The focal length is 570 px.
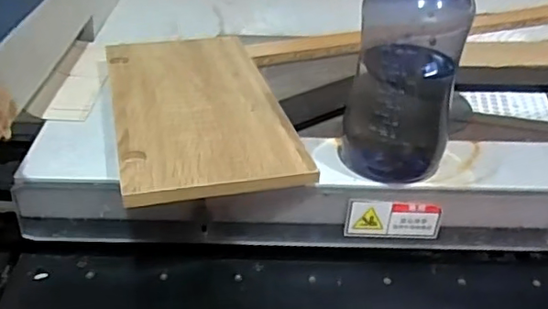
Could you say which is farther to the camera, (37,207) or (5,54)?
(5,54)

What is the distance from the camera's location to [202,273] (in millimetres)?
628

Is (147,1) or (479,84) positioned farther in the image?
(147,1)

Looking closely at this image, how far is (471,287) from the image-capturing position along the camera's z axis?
64.3 cm

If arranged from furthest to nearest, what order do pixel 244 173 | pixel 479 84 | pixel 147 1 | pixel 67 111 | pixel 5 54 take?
pixel 147 1 → pixel 5 54 → pixel 479 84 → pixel 67 111 → pixel 244 173

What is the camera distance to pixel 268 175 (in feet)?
1.87

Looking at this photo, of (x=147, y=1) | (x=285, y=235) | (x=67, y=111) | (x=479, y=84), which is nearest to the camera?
(x=285, y=235)

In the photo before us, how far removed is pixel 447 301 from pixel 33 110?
54.0cm

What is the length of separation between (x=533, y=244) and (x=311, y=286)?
249 millimetres

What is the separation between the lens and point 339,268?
663 millimetres

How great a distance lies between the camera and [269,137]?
624 millimetres

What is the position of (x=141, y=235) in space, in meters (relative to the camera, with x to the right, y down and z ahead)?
(-0.148, 0.090, 0.624)

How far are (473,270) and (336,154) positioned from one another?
20.6cm

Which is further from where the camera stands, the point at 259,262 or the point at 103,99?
the point at 103,99

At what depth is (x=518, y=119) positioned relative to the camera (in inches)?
29.72

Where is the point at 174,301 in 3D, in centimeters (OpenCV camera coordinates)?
(-10.6, 15.6, 59.5)

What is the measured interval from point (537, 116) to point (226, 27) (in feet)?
1.64

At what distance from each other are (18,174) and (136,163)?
0.437ft

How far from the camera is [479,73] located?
84.6 cm

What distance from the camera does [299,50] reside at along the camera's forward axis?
877mm

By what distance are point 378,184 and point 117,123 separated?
295 mm

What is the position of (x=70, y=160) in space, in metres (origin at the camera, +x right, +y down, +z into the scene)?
(-0.227, 0.006, 0.621)

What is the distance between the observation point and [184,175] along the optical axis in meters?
0.56
